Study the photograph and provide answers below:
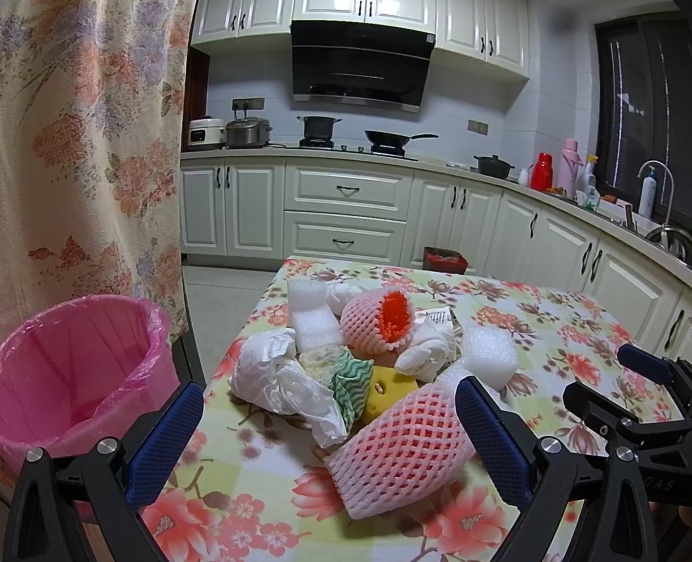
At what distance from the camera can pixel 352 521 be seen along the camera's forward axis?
0.582 feet

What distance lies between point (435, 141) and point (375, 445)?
2.285 meters

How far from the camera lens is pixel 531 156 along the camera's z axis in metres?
1.589

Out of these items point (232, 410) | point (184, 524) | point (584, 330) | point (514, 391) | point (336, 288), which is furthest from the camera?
point (584, 330)

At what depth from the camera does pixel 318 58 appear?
1.604 m

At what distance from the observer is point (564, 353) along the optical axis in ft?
1.291

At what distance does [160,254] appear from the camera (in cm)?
54.7

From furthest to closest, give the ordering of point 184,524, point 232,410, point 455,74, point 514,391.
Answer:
point 455,74
point 514,391
point 232,410
point 184,524

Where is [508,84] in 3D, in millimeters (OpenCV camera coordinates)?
(1275, -1539, 1724)

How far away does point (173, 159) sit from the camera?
540 millimetres

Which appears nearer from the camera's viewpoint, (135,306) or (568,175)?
(135,306)

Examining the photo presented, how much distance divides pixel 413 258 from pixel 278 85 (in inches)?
63.45

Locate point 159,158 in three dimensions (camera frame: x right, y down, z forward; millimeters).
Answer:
(-370, -255, 489)

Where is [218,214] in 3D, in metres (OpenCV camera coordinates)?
(-0.800, -0.429, 1.770)

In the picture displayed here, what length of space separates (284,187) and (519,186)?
4.463 ft

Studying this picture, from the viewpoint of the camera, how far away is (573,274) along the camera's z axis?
997 mm

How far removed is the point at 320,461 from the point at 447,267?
1571 millimetres

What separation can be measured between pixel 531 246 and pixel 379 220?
88.8 centimetres

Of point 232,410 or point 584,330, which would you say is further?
point 584,330

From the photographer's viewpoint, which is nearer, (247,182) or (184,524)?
(184,524)

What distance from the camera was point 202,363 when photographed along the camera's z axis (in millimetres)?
1131

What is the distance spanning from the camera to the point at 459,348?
1.114ft

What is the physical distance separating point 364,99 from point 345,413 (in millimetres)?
2164
